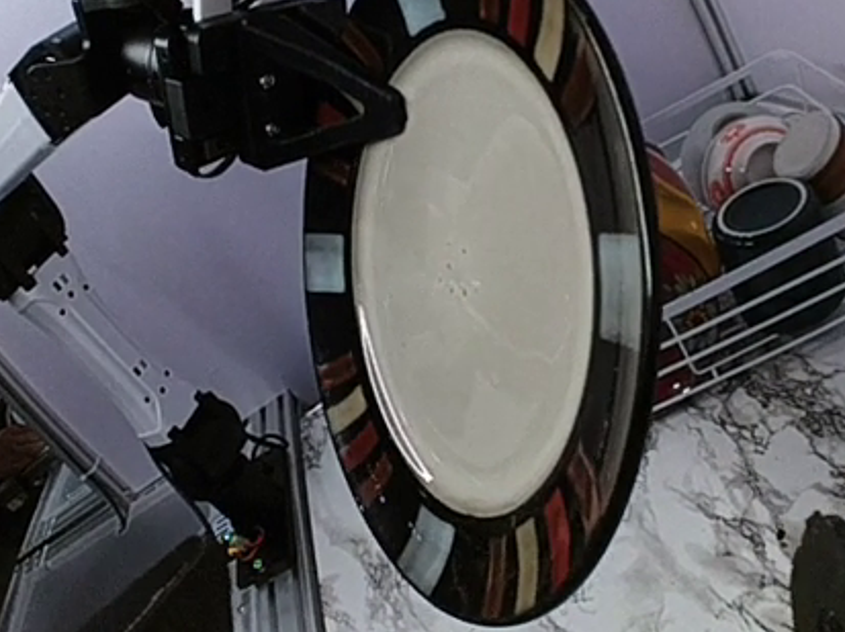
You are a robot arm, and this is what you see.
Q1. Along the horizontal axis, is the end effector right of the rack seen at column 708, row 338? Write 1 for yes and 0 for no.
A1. 0

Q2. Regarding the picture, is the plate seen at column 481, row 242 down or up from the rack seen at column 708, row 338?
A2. up

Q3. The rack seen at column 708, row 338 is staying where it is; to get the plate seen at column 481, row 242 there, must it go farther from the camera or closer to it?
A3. farther

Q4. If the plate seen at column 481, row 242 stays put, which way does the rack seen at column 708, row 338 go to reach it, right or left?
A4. left

